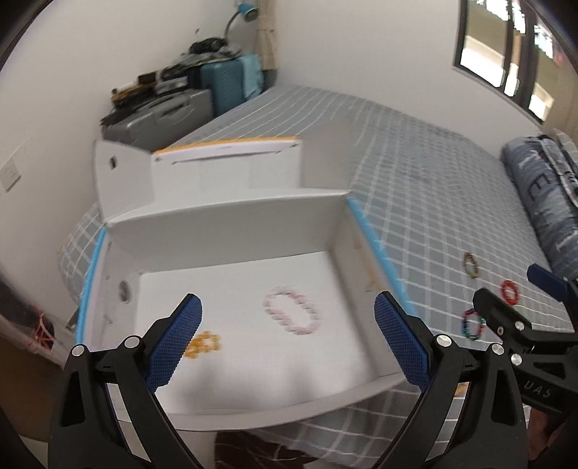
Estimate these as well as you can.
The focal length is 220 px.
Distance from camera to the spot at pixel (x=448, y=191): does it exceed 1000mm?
nope
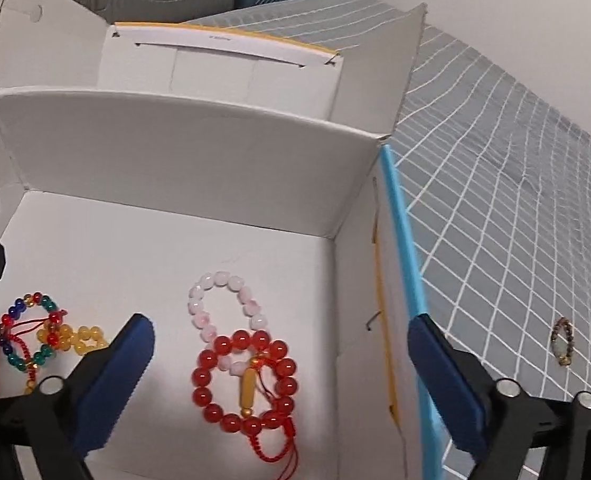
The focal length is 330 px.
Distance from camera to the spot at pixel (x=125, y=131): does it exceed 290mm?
nope
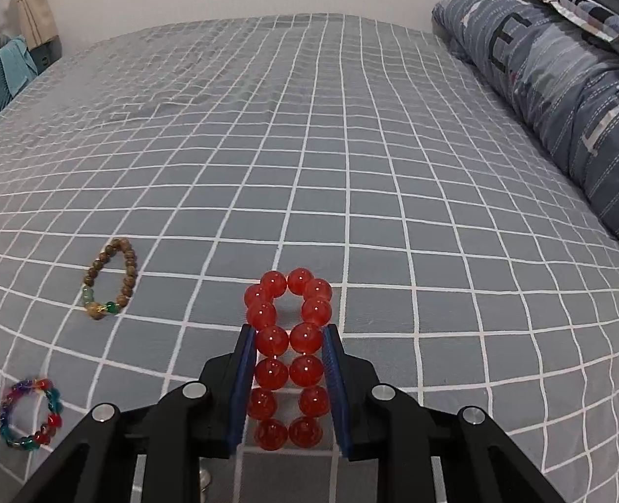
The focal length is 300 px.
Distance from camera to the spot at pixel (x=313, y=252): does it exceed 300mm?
nope
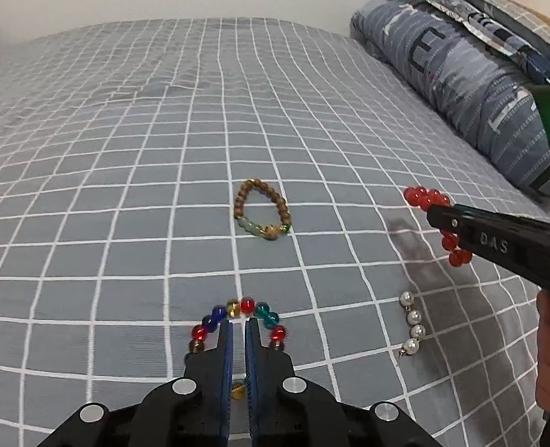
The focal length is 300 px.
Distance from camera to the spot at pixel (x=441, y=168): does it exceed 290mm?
yep
